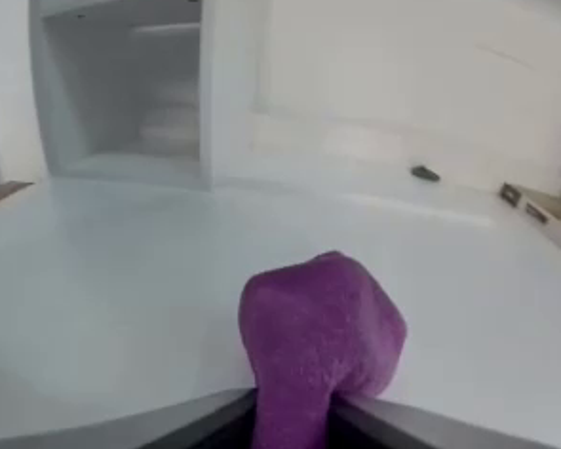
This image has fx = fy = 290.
Which one is more in the foreground, the cloth @ (x=320, y=328) or the tabletop @ (x=61, y=292)? Use a full sentence.
=> In the comparison between the cloth @ (x=320, y=328) and the tabletop @ (x=61, y=292), the closer to the camera is the cloth.
Distance from camera to pixel (x=282, y=282): does it exceed 2 inches?
=> yes
Pixel (x=46, y=143) and pixel (x=97, y=214): which one is nearer to the camera? Use a full sentence.
=> In this photo, of pixel (x=46, y=143) and pixel (x=97, y=214), the one closer to the camera is pixel (x=97, y=214).
How far into the scene is pixel (x=326, y=288), counting from the camera? Use a full sentence.
=> The z-distance from the camera to pixel (x=326, y=288) is 4.2 inches.
From this vantage point, how far off is pixel (x=107, y=339)? Use a full sentence.
=> The z-distance from the camera to pixel (x=107, y=339) is 6.4 inches.
